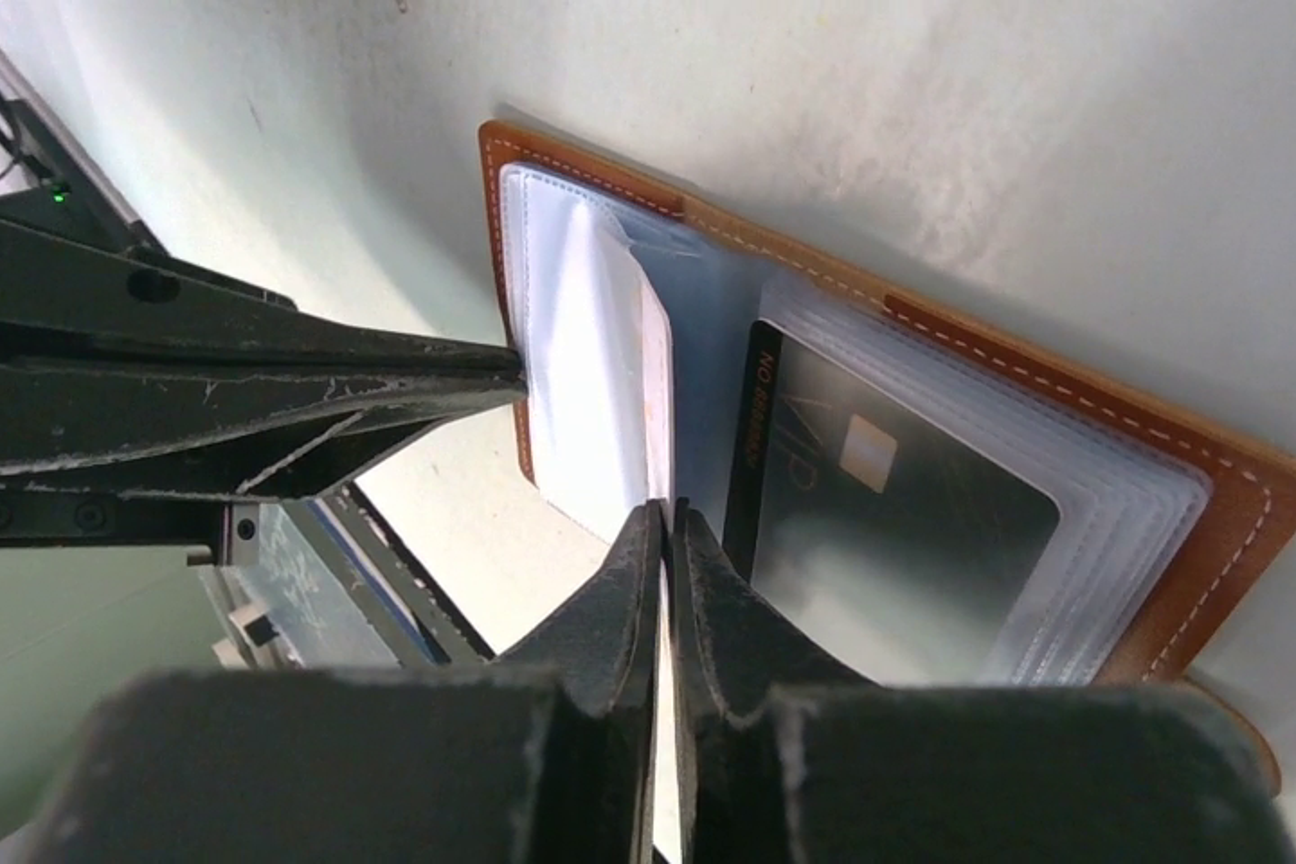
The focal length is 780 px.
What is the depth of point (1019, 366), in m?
0.108
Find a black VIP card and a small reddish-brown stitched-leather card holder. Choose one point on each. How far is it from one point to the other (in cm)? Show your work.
Black VIP card: pixel (884, 530), depth ~ 13.1 cm
Small reddish-brown stitched-leather card holder: pixel (576, 206), depth ~ 15.3 cm
Gap in the image plane ~ 8.2 cm
Depth gap = 15.3 - 13.1 = 2.2 cm
Straight-line distance = sqrt(gap in the image plane**2 + depth gap**2) = sqrt(8.2**2 + 2.2**2) = 8.5 cm
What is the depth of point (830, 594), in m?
0.147
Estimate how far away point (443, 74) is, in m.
0.175
